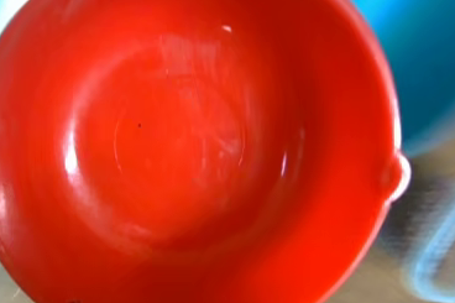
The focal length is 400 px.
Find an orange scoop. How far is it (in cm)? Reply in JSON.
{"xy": [182, 172], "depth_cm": 8.6}
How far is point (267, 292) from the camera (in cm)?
7.6
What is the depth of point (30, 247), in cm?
7.1
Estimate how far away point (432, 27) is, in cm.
18.3
